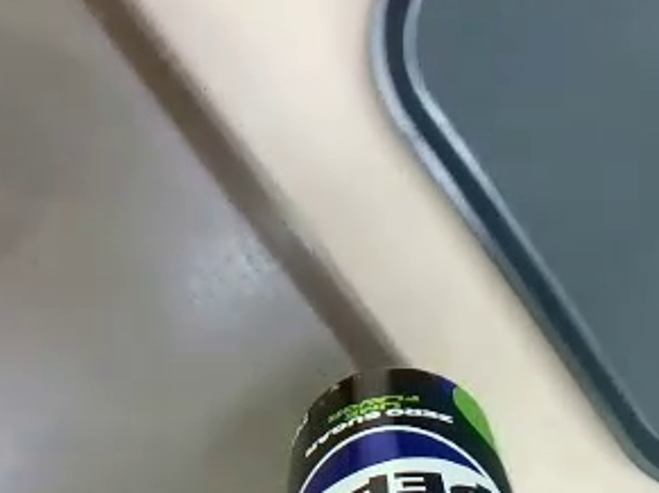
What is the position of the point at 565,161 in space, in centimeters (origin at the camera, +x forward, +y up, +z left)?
(30.4, 3.4, -8.9)

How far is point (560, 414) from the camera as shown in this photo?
1.028ft

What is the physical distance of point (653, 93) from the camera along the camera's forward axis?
301mm

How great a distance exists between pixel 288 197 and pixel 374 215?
0.108 feet

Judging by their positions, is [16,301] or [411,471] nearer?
[411,471]

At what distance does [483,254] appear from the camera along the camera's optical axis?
0.31m

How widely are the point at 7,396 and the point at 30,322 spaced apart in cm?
3.3

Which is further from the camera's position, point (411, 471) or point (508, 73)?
point (508, 73)

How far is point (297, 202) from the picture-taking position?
309 mm

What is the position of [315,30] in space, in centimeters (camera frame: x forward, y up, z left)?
(30.3, 8.2, 0.6)

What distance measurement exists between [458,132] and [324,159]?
0.167 feet

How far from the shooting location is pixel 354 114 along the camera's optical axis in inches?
12.02

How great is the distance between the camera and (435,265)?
30.9 cm

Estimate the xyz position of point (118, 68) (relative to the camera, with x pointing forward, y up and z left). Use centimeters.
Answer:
(30.1, 6.8, 8.0)

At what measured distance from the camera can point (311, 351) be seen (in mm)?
309

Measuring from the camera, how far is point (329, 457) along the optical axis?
15.9cm

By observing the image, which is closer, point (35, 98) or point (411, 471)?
point (411, 471)

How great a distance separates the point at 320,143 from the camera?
307mm

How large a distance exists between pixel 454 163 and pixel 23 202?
16.6cm

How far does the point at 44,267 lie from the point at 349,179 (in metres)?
0.12

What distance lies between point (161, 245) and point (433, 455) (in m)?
0.18
